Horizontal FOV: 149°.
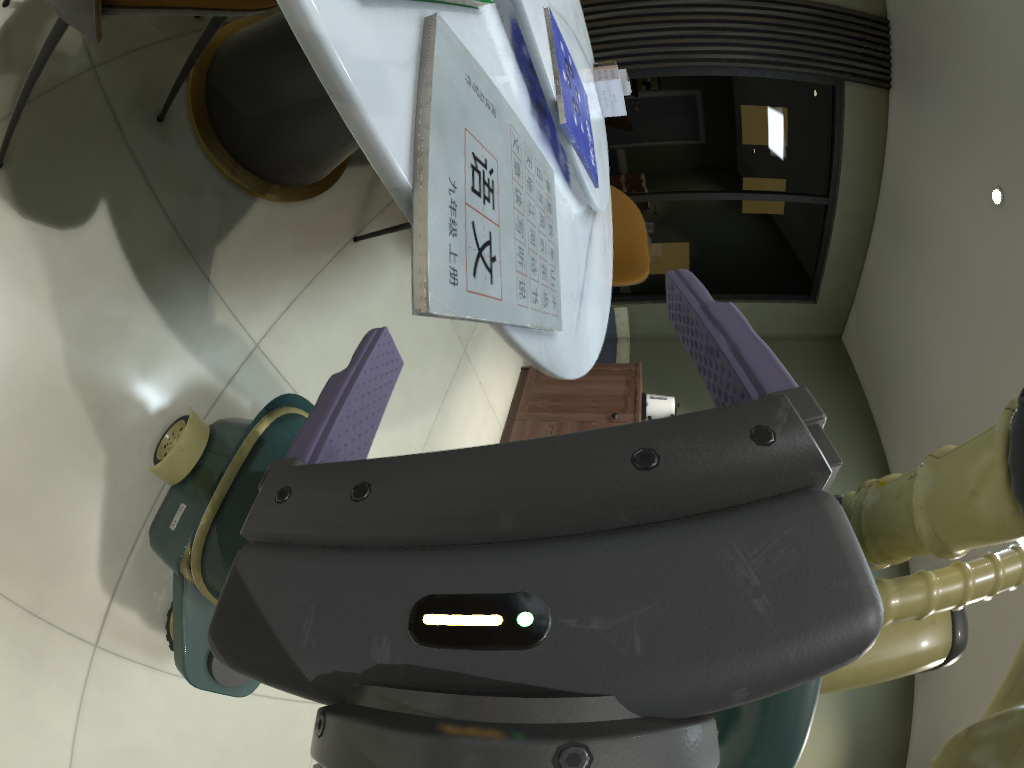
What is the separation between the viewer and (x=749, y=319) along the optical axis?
8.731ft

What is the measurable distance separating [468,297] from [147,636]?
0.957 metres

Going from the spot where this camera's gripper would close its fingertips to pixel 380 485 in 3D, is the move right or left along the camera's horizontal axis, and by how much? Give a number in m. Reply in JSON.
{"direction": "left", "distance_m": 0.029}

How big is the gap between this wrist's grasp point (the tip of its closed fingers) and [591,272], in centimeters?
58.0

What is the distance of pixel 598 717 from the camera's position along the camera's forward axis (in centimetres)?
3.1

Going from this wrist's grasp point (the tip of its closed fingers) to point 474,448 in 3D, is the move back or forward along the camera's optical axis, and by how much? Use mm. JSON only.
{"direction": "back", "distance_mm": 81}

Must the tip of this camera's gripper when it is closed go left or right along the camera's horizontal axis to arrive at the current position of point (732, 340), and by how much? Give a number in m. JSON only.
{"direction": "right", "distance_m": 0.054}

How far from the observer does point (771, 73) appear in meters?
1.369

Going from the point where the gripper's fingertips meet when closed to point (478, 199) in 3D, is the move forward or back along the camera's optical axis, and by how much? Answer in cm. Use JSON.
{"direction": "forward", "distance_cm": 6.4}

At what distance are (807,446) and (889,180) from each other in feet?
9.759

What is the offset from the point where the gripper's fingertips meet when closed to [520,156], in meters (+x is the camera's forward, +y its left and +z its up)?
(0.137, -0.002, 0.162)

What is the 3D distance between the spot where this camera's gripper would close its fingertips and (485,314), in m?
0.080

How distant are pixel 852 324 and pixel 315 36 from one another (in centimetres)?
352.4

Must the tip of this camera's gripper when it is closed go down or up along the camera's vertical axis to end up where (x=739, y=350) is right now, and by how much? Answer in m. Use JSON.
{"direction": "down", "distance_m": 0.017}

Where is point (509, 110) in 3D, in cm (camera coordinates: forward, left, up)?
(26.4, 0.2, 22.0)

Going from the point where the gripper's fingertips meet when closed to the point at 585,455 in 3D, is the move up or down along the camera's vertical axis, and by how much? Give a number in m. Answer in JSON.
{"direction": "down", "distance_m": 0.037}

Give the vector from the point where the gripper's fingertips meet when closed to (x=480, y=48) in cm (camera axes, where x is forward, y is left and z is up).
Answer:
(7.8, 3.0, 23.8)

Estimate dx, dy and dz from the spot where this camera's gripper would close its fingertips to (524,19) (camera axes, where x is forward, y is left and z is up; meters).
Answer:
(0.111, -0.007, 0.323)

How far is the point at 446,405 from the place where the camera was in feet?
5.599

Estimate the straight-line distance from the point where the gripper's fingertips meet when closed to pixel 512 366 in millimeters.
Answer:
2345
